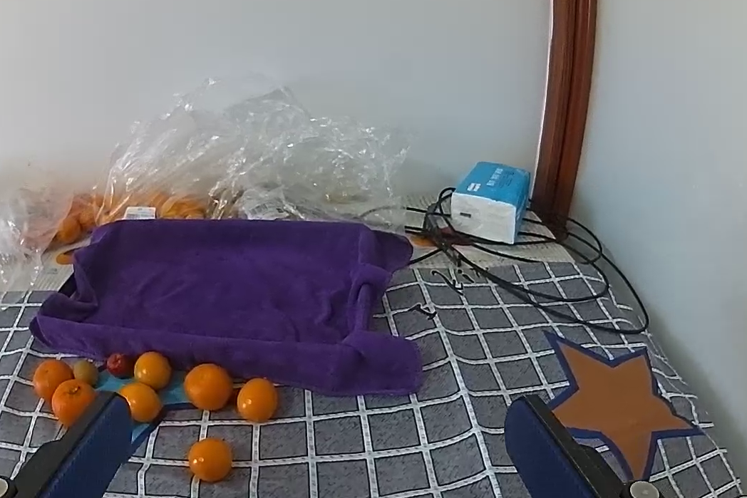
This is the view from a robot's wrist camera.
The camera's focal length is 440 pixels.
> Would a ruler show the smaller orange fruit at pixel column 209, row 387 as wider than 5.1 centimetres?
Nope
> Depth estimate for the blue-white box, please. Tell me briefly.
51.8 centimetres.
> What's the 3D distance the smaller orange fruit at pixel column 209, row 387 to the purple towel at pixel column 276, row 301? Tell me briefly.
Just about 13.9 centimetres.
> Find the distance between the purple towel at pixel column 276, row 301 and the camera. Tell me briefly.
45.1 centimetres.
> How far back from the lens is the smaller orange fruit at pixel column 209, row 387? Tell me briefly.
Approximately 33.4 centimetres.
